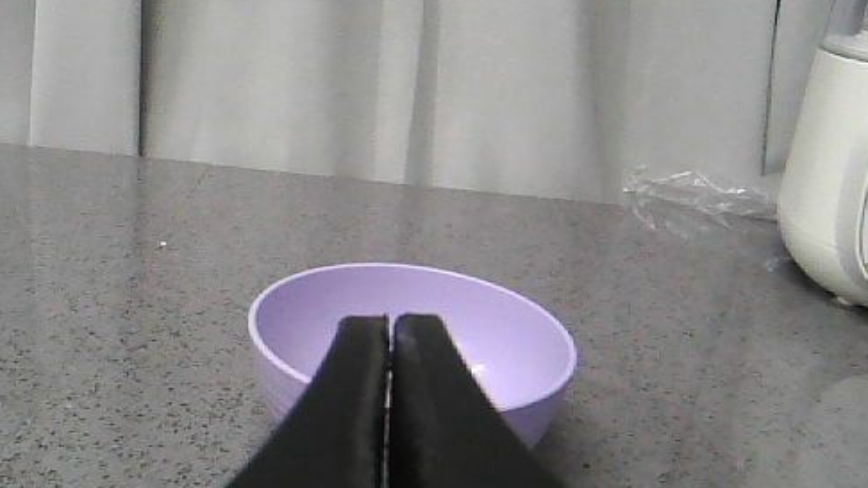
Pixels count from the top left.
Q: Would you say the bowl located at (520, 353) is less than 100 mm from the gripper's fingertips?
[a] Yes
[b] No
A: b
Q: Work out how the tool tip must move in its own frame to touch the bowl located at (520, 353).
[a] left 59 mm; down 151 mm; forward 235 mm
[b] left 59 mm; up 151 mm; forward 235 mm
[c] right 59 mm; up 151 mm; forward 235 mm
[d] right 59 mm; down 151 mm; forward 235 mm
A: d
